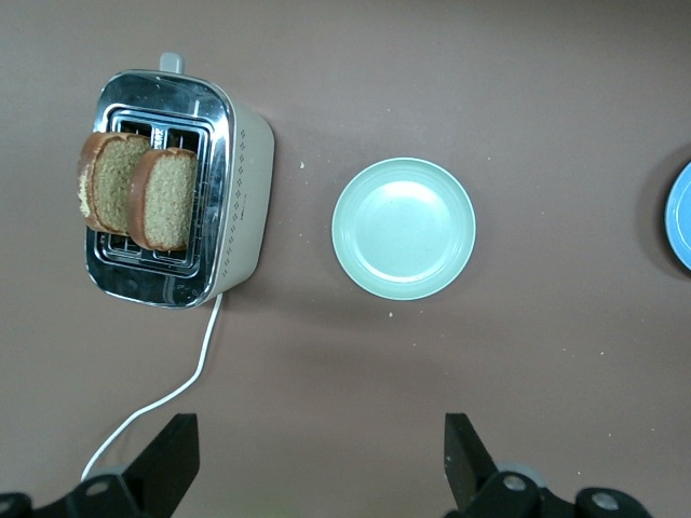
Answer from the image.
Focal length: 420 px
to reach the toaster the gripper should move how much each direction in its frame
1) 16 centimetres to the left / 20 centimetres down / 28 centimetres forward
2) 16 centimetres to the left / 20 centimetres up / 28 centimetres forward
3) 16 centimetres to the right / 20 centimetres down / 28 centimetres forward
4) 16 centimetres to the right / 20 centimetres up / 28 centimetres forward
2) 16 centimetres to the left / 20 centimetres up / 28 centimetres forward
